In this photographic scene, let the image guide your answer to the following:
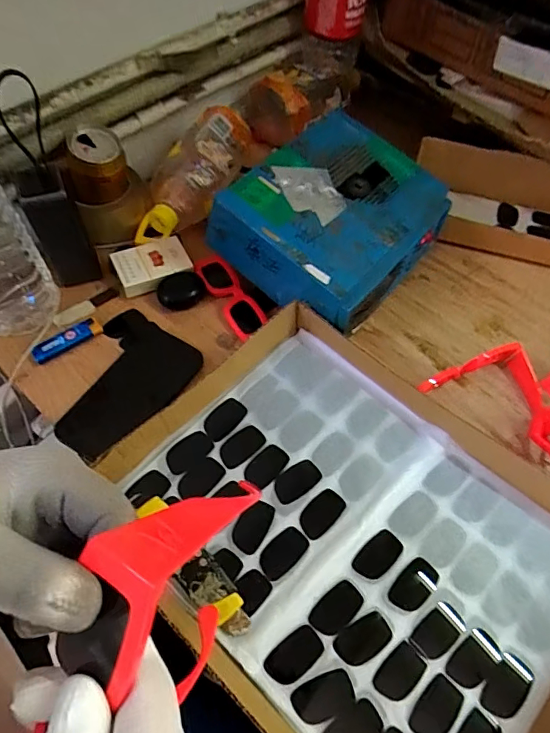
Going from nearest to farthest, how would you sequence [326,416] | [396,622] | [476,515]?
[396,622] < [476,515] < [326,416]

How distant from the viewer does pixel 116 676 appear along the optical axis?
0.180 metres

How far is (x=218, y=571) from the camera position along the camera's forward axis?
0.399 meters

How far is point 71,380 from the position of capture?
1.824ft

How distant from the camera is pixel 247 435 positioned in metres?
0.488

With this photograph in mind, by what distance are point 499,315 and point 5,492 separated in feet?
1.920

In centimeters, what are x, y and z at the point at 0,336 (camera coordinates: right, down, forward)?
(-31.9, -3.2, 56.5)

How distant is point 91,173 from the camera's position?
580mm

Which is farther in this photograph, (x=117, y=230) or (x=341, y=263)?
(x=117, y=230)

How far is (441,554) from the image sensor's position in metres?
0.422

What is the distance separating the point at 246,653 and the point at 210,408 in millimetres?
235

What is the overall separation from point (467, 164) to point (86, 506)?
710 millimetres

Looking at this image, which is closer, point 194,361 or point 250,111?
point 194,361

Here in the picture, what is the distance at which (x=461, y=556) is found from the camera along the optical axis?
1.380 ft

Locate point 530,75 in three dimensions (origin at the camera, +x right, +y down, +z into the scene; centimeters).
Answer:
(35.3, -39.7, 67.0)

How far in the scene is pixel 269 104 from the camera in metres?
0.748

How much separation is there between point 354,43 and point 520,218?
377 mm

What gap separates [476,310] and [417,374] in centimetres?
13.7

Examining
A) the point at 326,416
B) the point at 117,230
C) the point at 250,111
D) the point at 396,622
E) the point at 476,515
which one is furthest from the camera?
the point at 250,111

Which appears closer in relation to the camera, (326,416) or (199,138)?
(326,416)

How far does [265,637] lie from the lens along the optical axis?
0.382 metres

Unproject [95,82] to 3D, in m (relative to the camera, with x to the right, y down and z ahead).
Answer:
(-0.207, -0.327, 0.583)

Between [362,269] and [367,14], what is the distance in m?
0.488
